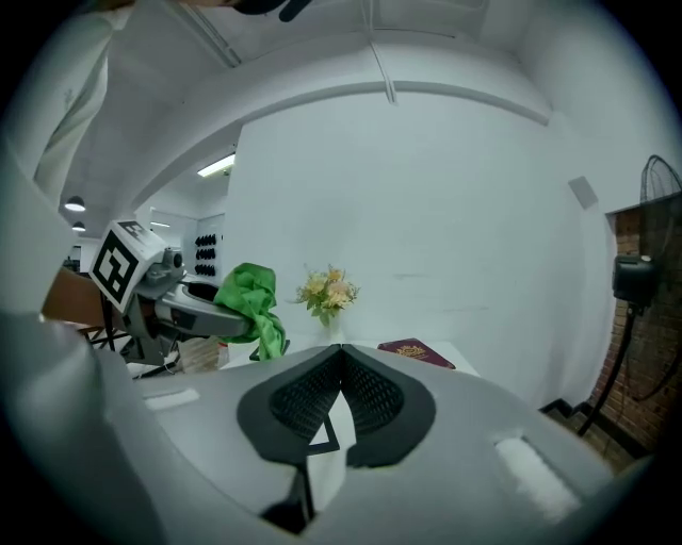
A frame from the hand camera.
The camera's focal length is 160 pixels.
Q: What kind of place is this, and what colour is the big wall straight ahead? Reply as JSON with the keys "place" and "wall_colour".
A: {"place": "indoor room", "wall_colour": "white"}
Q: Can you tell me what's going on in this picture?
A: A wide-angle view from a gripper with black fingers shows another gripper holding a green cloth on the left, with a bunch of flowers and a dark red item with gold markings in front of a white wall.
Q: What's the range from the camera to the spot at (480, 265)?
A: 570 millimeters
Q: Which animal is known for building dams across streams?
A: Beavers are known for building dams across streams.
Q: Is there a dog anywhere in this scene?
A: No, there is no dog in view.
